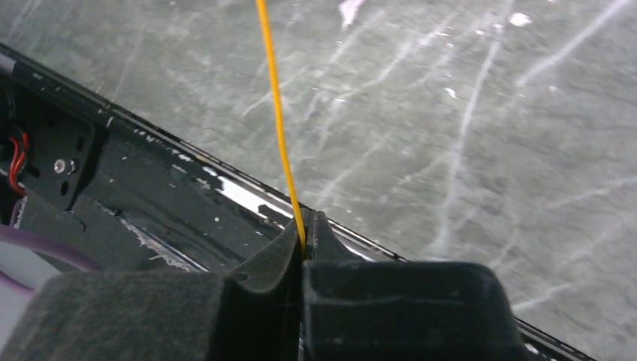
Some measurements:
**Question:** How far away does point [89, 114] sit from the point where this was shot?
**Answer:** 24.1 centimeters or so.

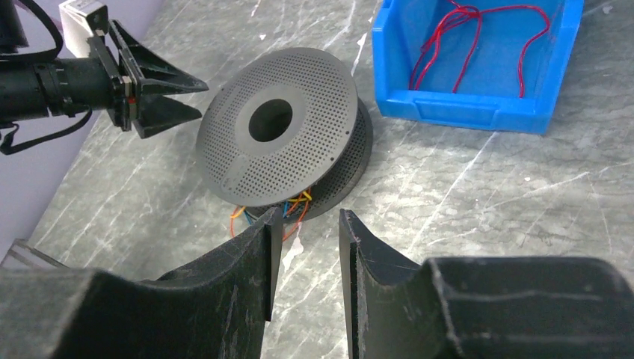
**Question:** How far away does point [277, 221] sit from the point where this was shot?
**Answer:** 12.8 centimeters or so.

